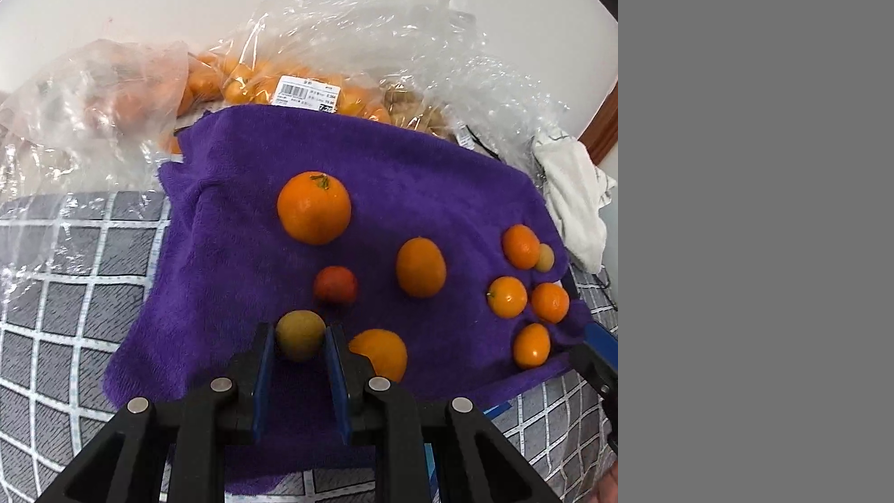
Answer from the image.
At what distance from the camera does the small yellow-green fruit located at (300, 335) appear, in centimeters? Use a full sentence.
The distance between the camera and the small yellow-green fruit located at (300, 335) comes out to 11.6 centimetres.

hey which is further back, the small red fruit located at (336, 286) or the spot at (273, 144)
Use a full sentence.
Of the two, the small red fruit located at (336, 286) and the spot at (273, 144), the farther is the spot at (273, 144).

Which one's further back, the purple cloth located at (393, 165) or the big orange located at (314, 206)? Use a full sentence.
Of the purple cloth located at (393, 165) and the big orange located at (314, 206), the camera is farther from the purple cloth.

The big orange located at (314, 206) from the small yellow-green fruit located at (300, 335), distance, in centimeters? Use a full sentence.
The big orange located at (314, 206) and the small yellow-green fruit located at (300, 335) sit about 6.7 centimetres from each other.

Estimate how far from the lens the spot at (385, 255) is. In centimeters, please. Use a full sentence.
From the viewpoint of this photo, the spot at (385, 255) is 17.7 centimetres away.

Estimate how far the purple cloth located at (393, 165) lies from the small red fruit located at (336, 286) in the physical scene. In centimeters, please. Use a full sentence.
As the crow flies, the small red fruit located at (336, 286) to the purple cloth located at (393, 165) is 13.4 centimetres.

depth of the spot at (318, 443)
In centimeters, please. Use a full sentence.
The spot at (318, 443) has a depth from the camera of 8.7 centimetres.

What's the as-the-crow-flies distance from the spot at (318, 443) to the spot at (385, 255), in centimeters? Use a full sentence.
distance from the spot at (318, 443) to the spot at (385, 255) is roughly 12.4 centimetres

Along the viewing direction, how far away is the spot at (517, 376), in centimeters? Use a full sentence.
The spot at (517, 376) lies at roughly 12.0 centimetres from the camera.

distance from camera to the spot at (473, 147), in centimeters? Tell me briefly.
The depth of the spot at (473, 147) is 25.5 centimetres.

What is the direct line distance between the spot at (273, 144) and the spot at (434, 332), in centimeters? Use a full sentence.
distance from the spot at (273, 144) to the spot at (434, 332) is roughly 16.5 centimetres

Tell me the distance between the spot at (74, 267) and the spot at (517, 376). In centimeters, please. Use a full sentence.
The estimated distance from the spot at (517, 376) to the spot at (74, 267) is 28.6 centimetres.

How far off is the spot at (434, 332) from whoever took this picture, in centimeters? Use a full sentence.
Along the camera's viewing axis, the spot at (434, 332) is 15.6 centimetres out.

